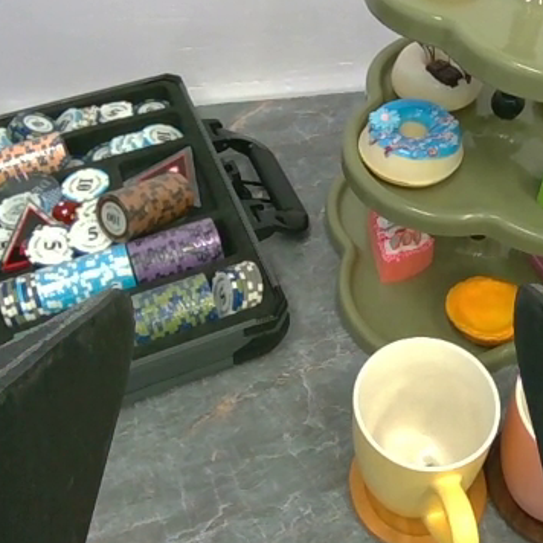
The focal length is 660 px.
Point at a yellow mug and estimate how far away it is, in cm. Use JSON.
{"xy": [429, 412], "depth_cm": 41.6}
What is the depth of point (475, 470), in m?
0.353
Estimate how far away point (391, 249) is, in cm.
52.9
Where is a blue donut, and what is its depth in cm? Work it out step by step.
Pixel: (401, 112)
Opposite edges: (369, 129), (459, 129)
Span in the image = 459 - 369 = 90 px
Real span: about 6.0 cm
Distance from the camera = focal length * real span / span in the image = 660 * 6.0 / 90 = 44.0 cm
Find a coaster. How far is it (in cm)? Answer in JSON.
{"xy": [401, 531], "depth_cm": 40.8}
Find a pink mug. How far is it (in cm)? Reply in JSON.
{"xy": [522, 462], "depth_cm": 37.0}
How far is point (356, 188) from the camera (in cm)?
43.7
